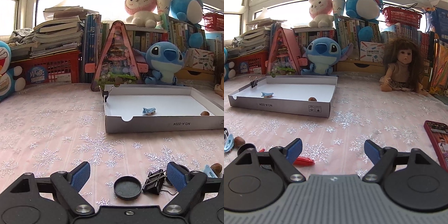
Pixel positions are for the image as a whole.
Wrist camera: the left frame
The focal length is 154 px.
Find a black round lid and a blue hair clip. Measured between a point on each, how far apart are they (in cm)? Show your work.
Black round lid: pixel (128, 187), depth ≈ 17.9 cm
Blue hair clip: pixel (148, 111), depth ≈ 35.3 cm
Gap in the image plane ≈ 12.1 cm
Depth gap = 35.3 - 17.9 = 17.4 cm
Straight-line distance = √(gap in the image plane² + depth gap²) = √(12.1² + 17.4²) = 21.2 cm
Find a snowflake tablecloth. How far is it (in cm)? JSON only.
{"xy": [27, 141], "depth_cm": 24.4}
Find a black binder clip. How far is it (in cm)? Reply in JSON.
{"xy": [106, 94], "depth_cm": 37.9}
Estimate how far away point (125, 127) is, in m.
0.280
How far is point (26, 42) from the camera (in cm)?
46.1
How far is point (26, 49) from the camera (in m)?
0.455
